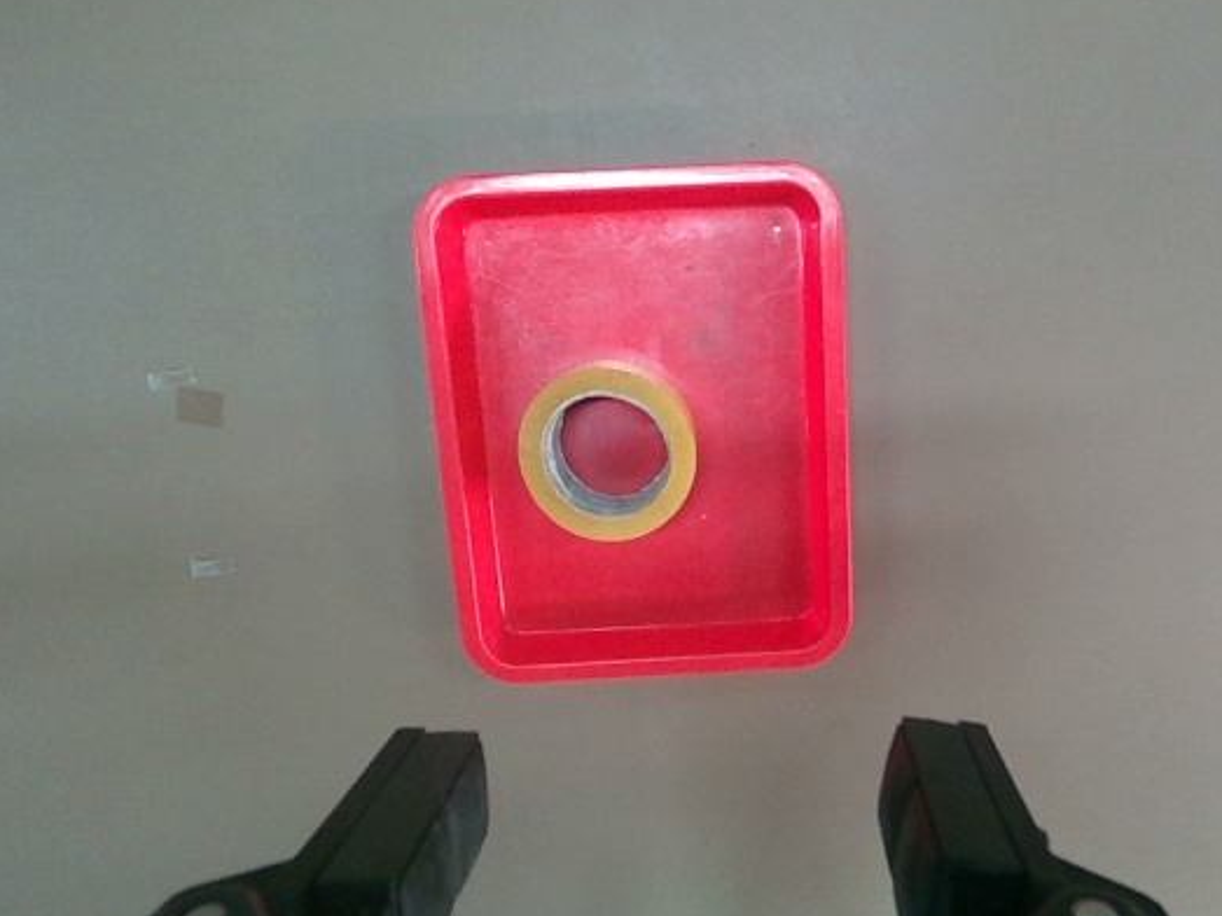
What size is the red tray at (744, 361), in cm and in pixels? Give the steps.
True size ≈ 33.0 cm
Opposite edges: (626, 171), (649, 673)
Size in the image = √((649 − 626)² + (673 − 171)²) = 503 px
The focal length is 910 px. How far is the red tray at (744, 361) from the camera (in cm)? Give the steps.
Depth = focal length × true size ÷ size in the image = 910 × 33.0 ÷ 503 = 59.7 cm
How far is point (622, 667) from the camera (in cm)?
61.8
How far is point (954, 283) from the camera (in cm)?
59.7
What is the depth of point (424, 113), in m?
0.565
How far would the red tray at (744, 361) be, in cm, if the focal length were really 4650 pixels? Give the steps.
Depth = focal length × true size ÷ size in the image = 4650 × 33.0 ÷ 503 = 305.1 cm
